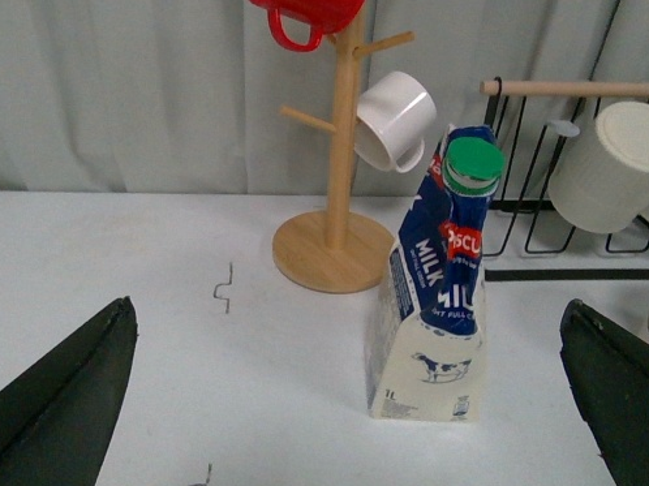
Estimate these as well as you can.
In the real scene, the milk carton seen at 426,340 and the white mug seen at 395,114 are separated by 21.6 cm, point to point.
